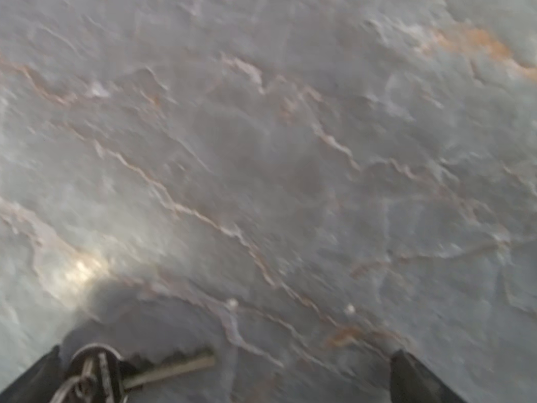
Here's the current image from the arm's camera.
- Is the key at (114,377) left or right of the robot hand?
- left
